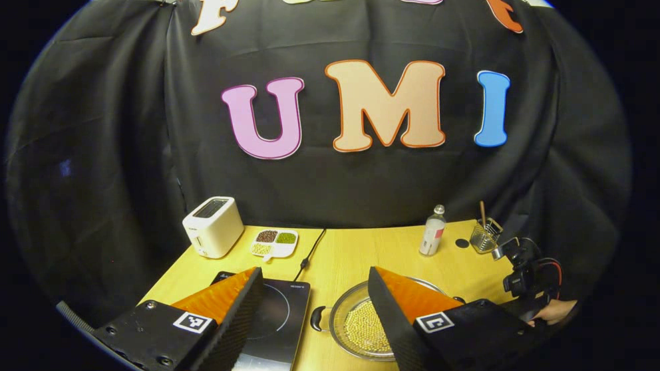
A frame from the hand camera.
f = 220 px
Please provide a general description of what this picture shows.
The picture shows a gripper above a light wooden table holding a toaster, a black cooktop, a divided tray, a bottle and a metal pan, with large coloured letters on a black cloth behind.
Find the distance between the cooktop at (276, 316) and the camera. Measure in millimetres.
373 mm.
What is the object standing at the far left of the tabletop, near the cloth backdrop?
It is a white toaster.
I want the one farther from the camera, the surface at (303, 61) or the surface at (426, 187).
The surface at (426, 187).
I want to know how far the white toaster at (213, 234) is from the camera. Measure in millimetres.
584 mm.
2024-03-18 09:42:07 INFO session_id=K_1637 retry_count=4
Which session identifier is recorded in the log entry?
The recorded session identifier is K_1637.
